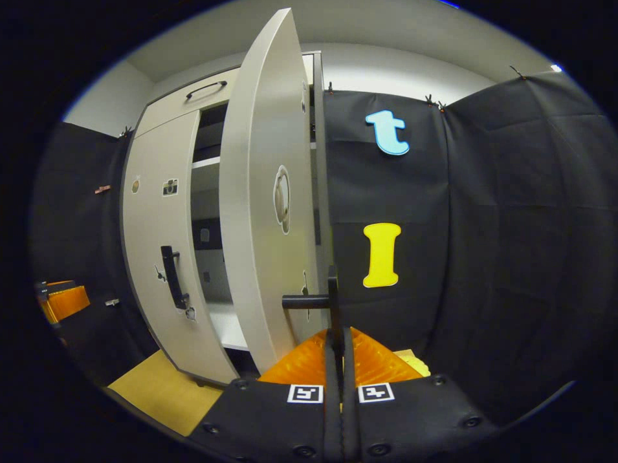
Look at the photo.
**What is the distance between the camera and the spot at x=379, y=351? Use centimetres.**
8.8

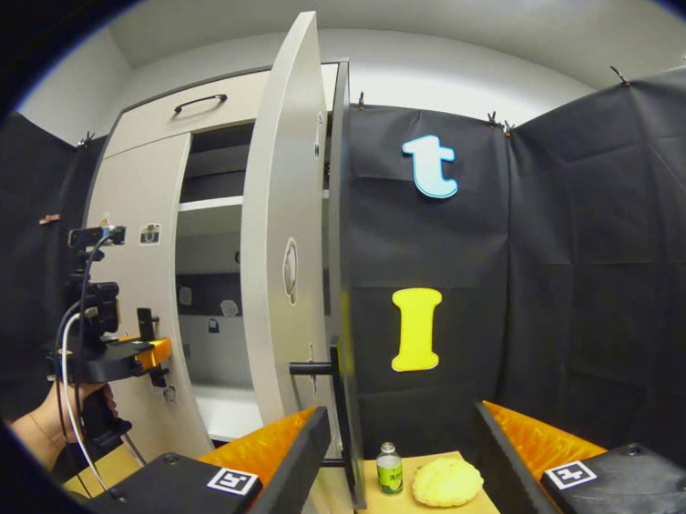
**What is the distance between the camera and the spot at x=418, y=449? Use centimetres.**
51.5

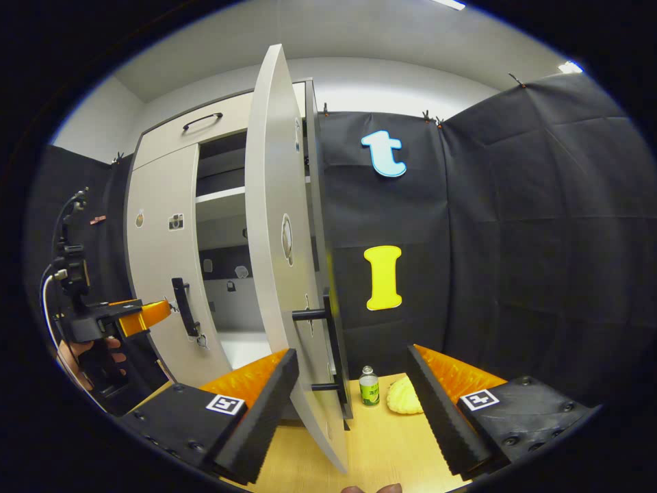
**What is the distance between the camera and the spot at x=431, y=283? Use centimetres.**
58.0

